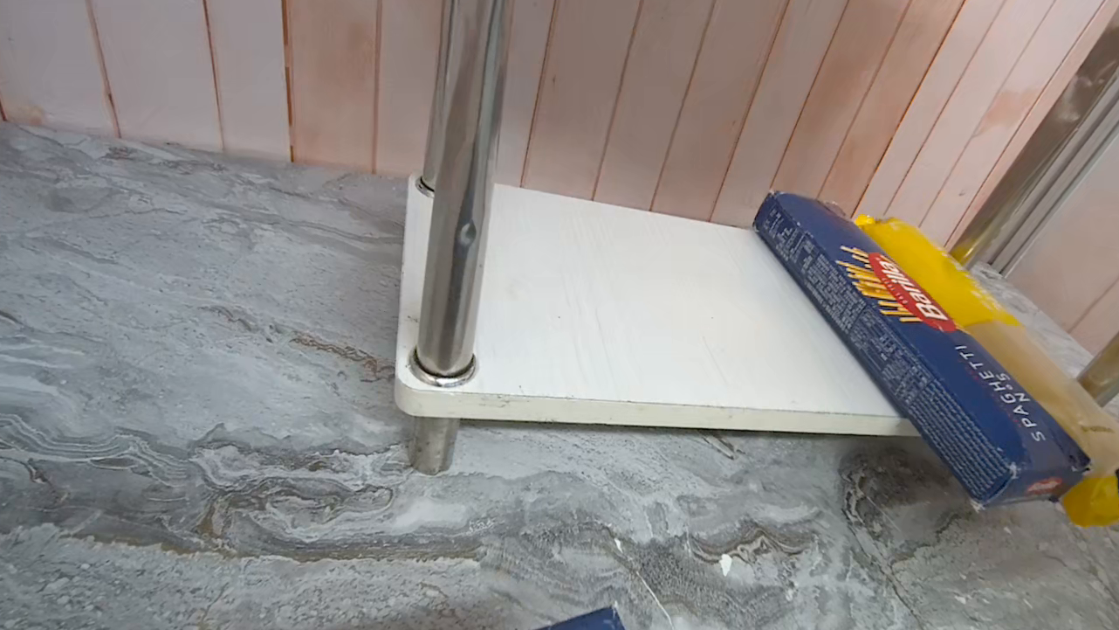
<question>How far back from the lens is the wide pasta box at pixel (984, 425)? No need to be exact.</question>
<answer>31 cm</answer>
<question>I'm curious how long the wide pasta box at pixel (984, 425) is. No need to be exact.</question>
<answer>27 cm</answer>
